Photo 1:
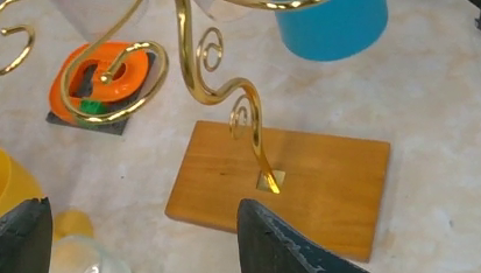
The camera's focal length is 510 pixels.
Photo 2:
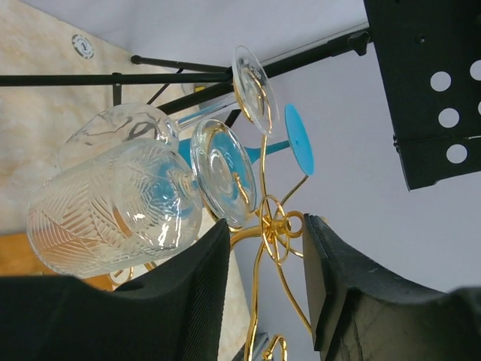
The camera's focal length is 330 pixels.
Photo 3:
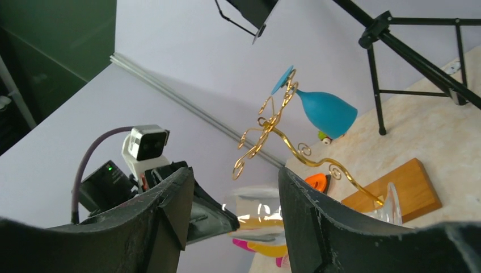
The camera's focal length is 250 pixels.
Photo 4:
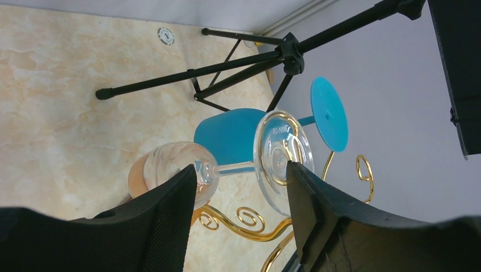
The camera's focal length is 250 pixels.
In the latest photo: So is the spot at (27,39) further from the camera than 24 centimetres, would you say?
Yep
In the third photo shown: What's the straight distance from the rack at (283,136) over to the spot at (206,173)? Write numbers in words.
Sixty-three centimetres
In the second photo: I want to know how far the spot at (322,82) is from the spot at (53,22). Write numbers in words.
Sixty centimetres
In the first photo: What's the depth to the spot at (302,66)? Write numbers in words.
Sixty-two centimetres
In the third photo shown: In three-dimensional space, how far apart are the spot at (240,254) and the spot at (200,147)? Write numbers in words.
Forty-seven centimetres
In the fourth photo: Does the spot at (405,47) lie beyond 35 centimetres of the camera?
Yep
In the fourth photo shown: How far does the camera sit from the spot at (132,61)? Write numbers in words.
Forty-seven centimetres
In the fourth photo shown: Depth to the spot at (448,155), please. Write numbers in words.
Sixty-six centimetres
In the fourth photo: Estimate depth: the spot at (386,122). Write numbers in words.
Seventy-three centimetres
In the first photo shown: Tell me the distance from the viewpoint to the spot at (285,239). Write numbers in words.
Eleven centimetres
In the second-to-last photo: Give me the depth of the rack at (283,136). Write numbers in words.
Forty-nine centimetres
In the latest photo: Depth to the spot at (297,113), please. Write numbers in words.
Eighty-nine centimetres
